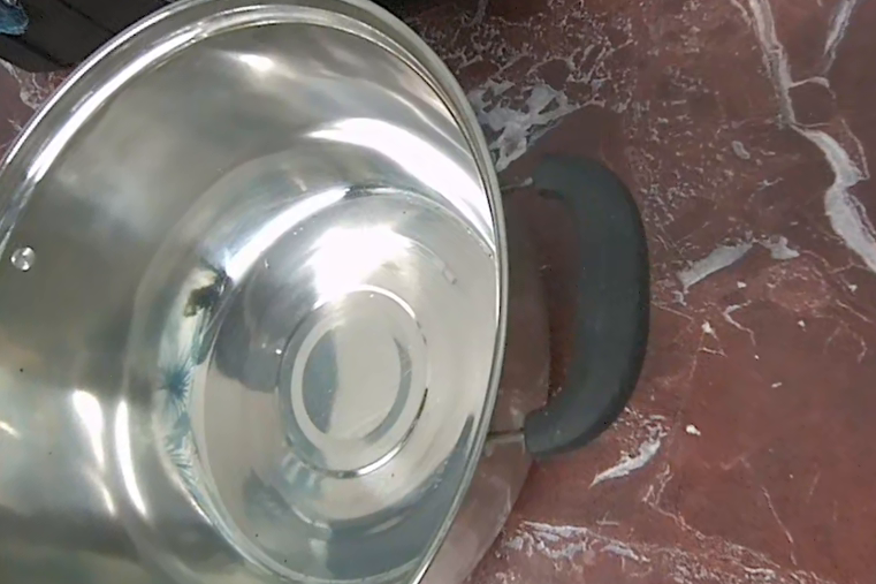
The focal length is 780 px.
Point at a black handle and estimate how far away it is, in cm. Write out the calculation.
Pixel: (574, 180)
Opposite edges: (585, 158), (586, 443)
Size in the image = sqrt((586 - 585)^2 + (443 - 158)^2) = 285 px
True size ≈ 7.7 cm
Depth = focal length * true size / size in the image = 780 * 7.7 / 285 = 21.1 cm
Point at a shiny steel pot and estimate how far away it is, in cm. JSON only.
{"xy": [237, 421], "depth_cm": 40.1}
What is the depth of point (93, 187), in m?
0.357
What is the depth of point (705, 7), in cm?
37.0
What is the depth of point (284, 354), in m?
0.402
